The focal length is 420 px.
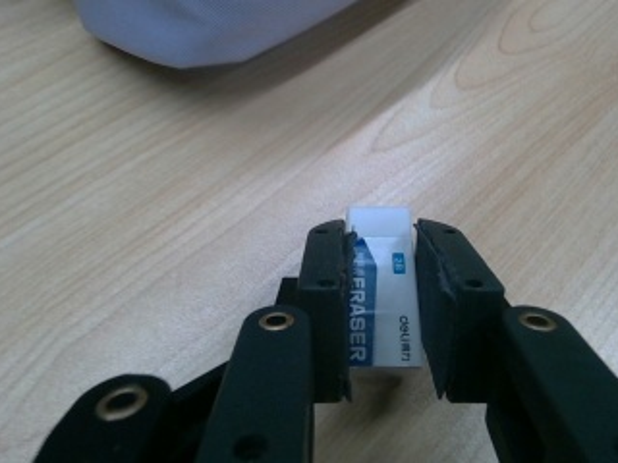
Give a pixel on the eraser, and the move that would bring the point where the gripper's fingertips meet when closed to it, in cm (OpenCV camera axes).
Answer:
[381, 290], offset (-0.2, 0.6, -1.9)

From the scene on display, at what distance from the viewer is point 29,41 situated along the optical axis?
18.1 centimetres

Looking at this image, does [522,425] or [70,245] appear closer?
[522,425]

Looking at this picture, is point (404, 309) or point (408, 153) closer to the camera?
point (404, 309)

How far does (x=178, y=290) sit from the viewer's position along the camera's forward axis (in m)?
0.121

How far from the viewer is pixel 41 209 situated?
13.8 centimetres

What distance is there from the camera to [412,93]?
6.13 inches

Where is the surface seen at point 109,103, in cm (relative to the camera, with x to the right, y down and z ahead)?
(-7.4, -4.8, 16.1)

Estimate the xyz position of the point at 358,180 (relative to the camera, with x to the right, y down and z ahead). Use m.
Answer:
(0.016, -0.017, 0.137)

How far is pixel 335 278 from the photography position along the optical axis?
0.078 metres

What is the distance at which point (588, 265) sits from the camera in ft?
0.384

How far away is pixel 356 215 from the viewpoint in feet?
0.345

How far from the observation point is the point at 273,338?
0.068 m

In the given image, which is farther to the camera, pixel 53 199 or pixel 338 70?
pixel 338 70

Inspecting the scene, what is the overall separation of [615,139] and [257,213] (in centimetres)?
12.7

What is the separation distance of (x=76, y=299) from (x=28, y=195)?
0.044 m

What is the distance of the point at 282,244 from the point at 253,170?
3.0cm
